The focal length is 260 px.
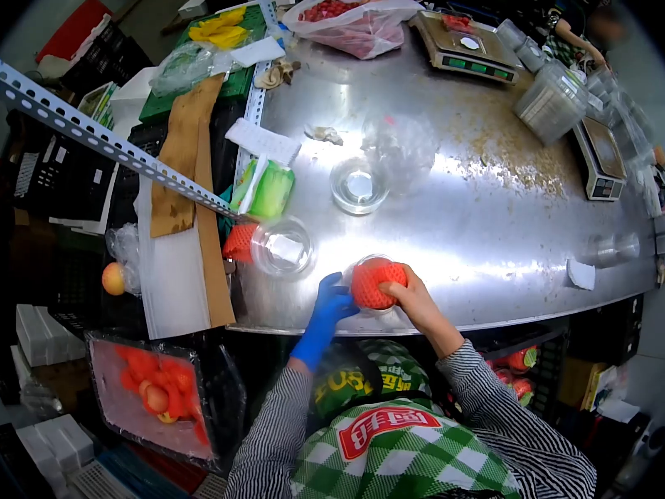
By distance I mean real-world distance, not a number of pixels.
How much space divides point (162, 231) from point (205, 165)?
173 millimetres

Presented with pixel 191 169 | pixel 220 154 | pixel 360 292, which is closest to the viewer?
pixel 360 292

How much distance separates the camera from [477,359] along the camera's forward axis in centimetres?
33.0

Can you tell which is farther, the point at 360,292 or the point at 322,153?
the point at 322,153

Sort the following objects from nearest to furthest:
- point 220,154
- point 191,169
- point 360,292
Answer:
point 360,292 → point 191,169 → point 220,154

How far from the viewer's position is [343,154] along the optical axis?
58.8 centimetres

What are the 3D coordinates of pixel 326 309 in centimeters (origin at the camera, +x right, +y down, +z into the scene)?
(-0.9, 9.4, 39.4)

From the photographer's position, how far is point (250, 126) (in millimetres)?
540

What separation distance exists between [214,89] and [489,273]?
83.2cm

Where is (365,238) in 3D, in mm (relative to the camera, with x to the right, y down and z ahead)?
(73, -23, 556)

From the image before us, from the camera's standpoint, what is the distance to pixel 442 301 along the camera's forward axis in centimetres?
53.1

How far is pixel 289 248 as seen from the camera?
52.6 cm

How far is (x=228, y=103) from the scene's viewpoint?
53.4cm

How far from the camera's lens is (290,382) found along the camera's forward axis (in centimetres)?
34.7

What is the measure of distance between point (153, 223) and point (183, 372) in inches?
16.83

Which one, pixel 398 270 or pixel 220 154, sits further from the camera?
pixel 220 154

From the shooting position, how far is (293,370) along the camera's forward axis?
35.9cm

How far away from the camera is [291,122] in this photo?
23.32 inches

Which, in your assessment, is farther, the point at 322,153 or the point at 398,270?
the point at 322,153

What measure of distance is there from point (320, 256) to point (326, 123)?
338 millimetres

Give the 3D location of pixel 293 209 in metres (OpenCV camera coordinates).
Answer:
(-0.088, -0.091, 0.565)

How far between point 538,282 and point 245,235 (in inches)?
29.88

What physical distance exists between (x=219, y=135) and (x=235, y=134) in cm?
4.5
